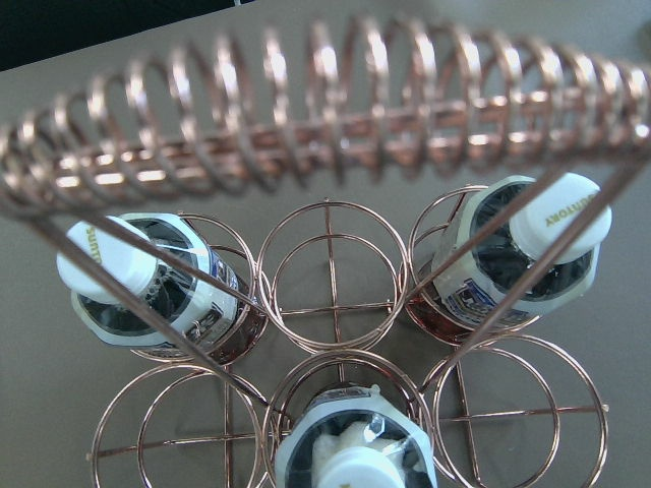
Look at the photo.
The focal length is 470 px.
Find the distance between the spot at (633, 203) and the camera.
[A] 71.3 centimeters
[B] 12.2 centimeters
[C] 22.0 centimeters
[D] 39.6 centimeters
[D] 39.6 centimeters
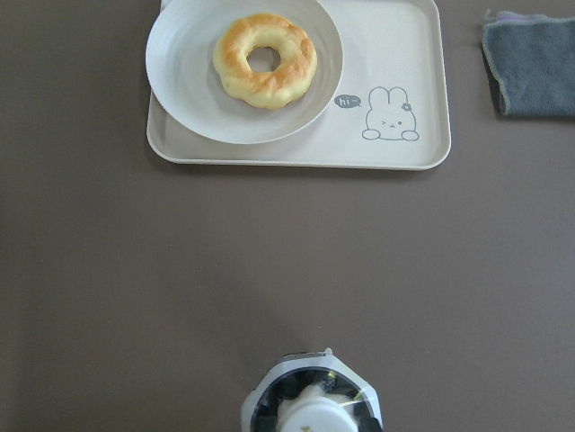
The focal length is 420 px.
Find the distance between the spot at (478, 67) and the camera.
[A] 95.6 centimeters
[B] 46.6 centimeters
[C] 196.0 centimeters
[B] 46.6 centimeters
